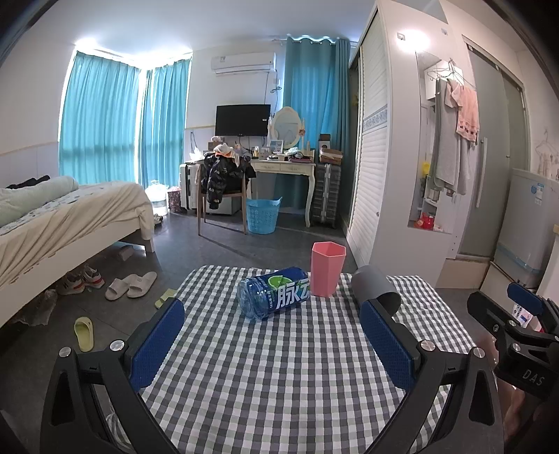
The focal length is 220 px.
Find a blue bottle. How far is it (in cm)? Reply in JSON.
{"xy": [274, 291], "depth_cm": 32.4}
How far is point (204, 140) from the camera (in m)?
2.691
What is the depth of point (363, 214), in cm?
155.9
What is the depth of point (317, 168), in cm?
219.8
